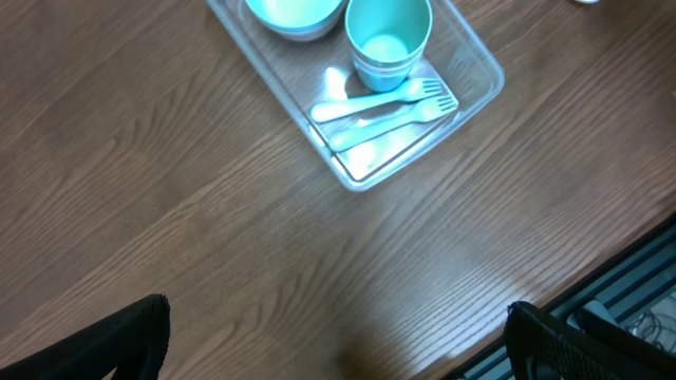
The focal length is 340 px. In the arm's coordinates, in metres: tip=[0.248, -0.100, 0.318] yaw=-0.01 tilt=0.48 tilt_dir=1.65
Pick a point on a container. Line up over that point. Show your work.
Container: at (306, 70)
Going straight down, the gripper lands at: (350, 223)
Error right in the picture ≈ -0.056 m
Error up in the picture ≈ 0.191 m
Picture right, in the arm's axes = (cos(yaw), sin(yaw)) = (cos(-0.01), sin(-0.01)) = (1.000, -0.010)
Picture up, in the arm's axes = (-sin(yaw), cos(yaw)) = (0.010, 1.000)
Move = error right × picture right + error up × picture up = -0.056 × (1.000, -0.010) + 0.191 × (0.010, 1.000) = (-0.054, 0.192) m
Target = tip + move = (0.248, -0.100) + (-0.054, 0.192) = (0.194, 0.092) m
Length of the move = √((-0.054)² + 0.192²) = 0.199 m
Already lined up (within 0.02 m)? 0.199 ≥ 0.02, so no
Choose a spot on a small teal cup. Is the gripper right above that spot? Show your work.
Small teal cup: at (388, 24)
Going straight down, the gripper lands at: (350, 223)
Error right in the picture ≈ 0.039 m
Error up in the picture ≈ 0.214 m
Picture right, in the arm's axes = (cos(yaw), sin(yaw)) = (cos(-0.01), sin(-0.01)) = (1.000, -0.010)
Picture up, in the arm's axes = (-sin(yaw), cos(yaw)) = (0.010, 1.000)
Move = error right × picture right + error up × picture up = 0.039 × (1.000, -0.010) + 0.214 × (0.010, 1.000) = (0.041, 0.214) m
Target = tip + move = (0.248, -0.100) + (0.041, 0.214) = (0.289, 0.114) m
Length of the move = √(0.041² + 0.214²) = 0.218 m
Lined up (within 0.02 m)? 0.218 ≥ 0.02, so no
